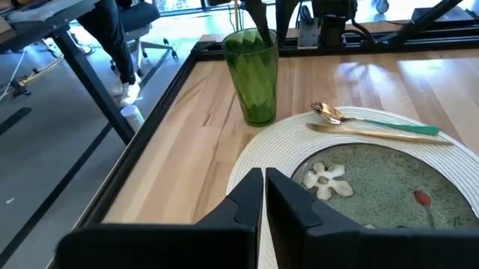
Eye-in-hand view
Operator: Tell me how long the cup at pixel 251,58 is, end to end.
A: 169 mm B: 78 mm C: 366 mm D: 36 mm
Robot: A
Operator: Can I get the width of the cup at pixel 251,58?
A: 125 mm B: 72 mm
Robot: B
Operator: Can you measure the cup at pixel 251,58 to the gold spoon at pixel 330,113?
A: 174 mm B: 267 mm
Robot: A
